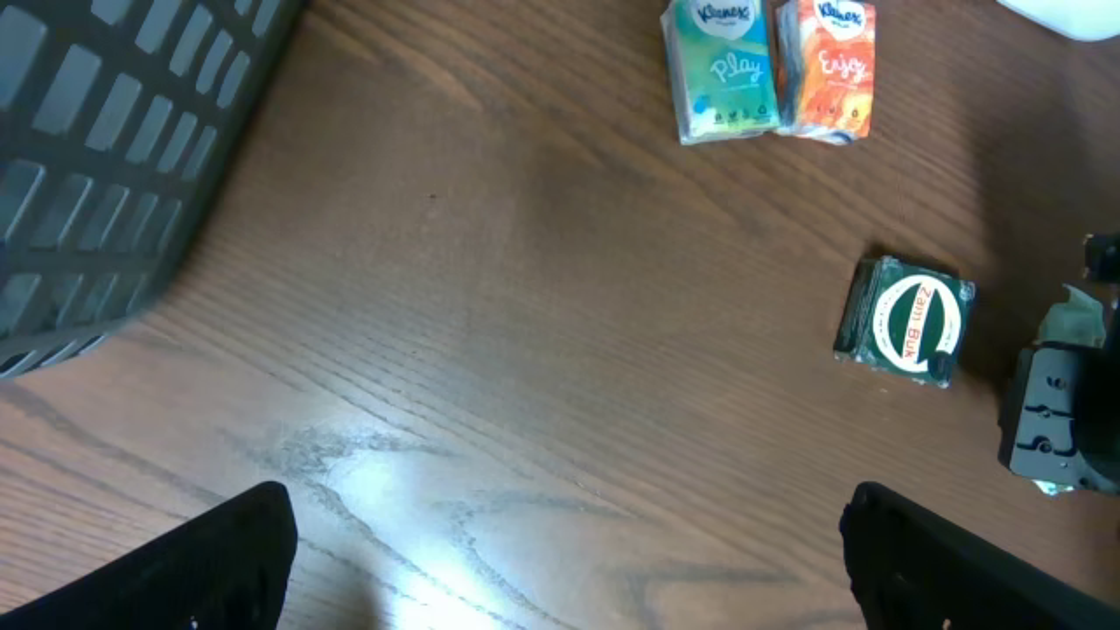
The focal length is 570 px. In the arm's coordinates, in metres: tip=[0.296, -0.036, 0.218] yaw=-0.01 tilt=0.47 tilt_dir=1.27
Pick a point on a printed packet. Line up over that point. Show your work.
Printed packet: at (826, 27)
Where the gripper would land: (503, 370)
Gap right in the image ≈ 0.168 m
Gap up in the image ≈ 0.188 m
Image right, in the arm's axes = (cos(yaw), sin(yaw)) = (cos(-0.01), sin(-0.01)) = (1.000, -0.010)
Image up, in the arm's axes = (-sin(yaw), cos(yaw)) = (0.010, 1.000)
Move = gap right × image right + gap up × image up = 0.168 × (1.000, -0.010) + 0.188 × (0.010, 1.000) = (0.170, 0.186) m
New position = tip + move = (0.296, -0.036) + (0.170, 0.186) = (0.466, 0.150) m
Distance to move = √(0.170² + 0.186²) = 0.252 m
Lined up to begin with (within 0.02 m)? 0.252 ≥ 0.02, so no
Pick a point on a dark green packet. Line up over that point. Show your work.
Dark green packet: at (900, 335)
Where the gripper would land: (503, 370)
Gap right in the image ≈ 0.225 m
Gap up in the image ≈ 0.022 m
Image right, in the arm's axes = (cos(yaw), sin(yaw)) = (cos(-0.01), sin(-0.01)) = (1.000, -0.010)
Image up, in the arm's axes = (-sin(yaw), cos(yaw)) = (0.010, 1.000)
Move = gap right × image right + gap up × image up = 0.225 × (1.000, -0.010) + 0.022 × (0.010, 1.000) = (0.225, 0.020) m
New position = tip + move = (0.296, -0.036) + (0.225, 0.020) = (0.521, -0.016) m
Distance to move = √(0.225² + 0.020²) = 0.226 m
Lined up to begin with (within 0.02 m)? 0.226 ≥ 0.02, so no
